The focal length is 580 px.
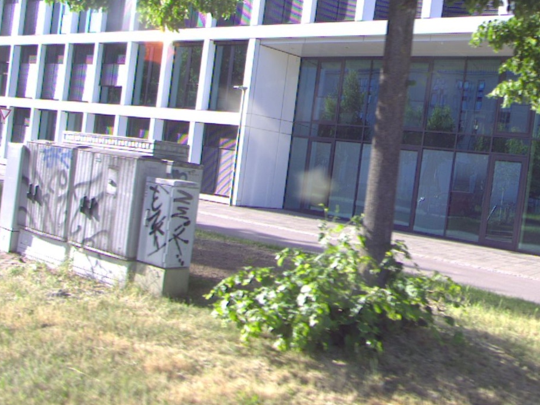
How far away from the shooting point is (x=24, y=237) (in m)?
8.15

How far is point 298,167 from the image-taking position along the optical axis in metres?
26.0

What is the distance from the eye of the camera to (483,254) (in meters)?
16.3

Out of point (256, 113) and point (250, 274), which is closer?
point (250, 274)

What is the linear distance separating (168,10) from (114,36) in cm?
2492

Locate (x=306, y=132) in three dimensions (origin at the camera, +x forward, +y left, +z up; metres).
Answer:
(26.20, -1.65, 2.99)

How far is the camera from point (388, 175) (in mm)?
5027

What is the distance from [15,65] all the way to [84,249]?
3298cm

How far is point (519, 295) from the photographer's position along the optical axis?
10.8m

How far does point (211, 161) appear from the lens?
83.7ft

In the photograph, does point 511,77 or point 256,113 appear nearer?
point 511,77

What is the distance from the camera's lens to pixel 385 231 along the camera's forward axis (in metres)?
5.06

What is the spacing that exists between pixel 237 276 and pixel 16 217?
2931 mm

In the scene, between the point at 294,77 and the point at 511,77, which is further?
the point at 294,77

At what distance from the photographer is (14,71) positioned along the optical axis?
3674 cm

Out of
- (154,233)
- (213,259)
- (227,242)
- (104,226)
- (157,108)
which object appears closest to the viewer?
(154,233)

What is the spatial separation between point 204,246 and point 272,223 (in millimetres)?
7456

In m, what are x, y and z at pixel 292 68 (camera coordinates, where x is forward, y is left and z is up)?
(24.73, -0.98, 5.47)

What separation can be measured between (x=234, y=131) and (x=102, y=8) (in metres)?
18.6

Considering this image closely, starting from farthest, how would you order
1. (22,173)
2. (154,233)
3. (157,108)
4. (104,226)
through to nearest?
(157,108) > (22,173) > (104,226) > (154,233)

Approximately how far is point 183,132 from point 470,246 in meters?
13.9

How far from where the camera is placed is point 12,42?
3673 centimetres

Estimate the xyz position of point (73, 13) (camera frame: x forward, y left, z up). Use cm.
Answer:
(622, 190, 181)
